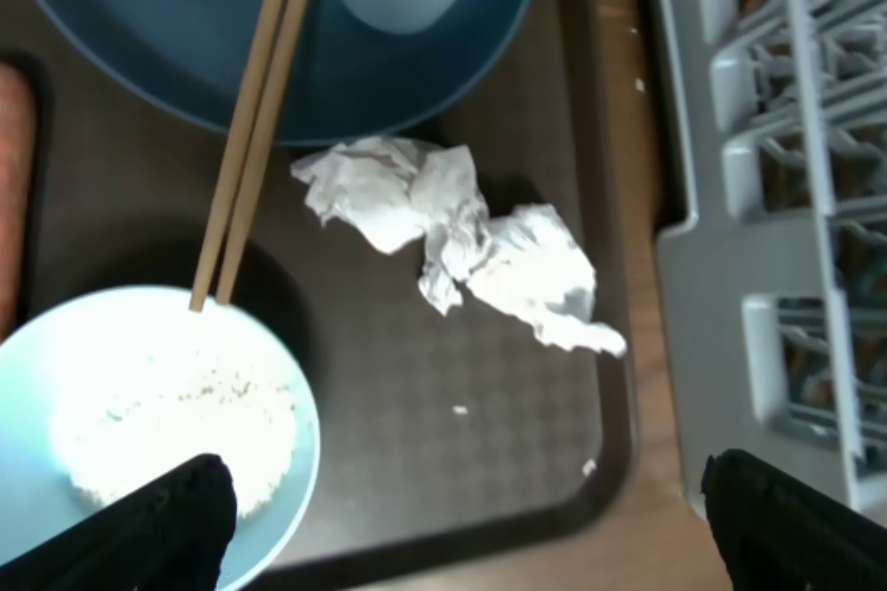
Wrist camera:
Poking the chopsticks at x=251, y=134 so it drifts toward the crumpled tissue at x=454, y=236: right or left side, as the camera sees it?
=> left
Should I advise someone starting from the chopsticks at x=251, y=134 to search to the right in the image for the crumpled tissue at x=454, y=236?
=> yes
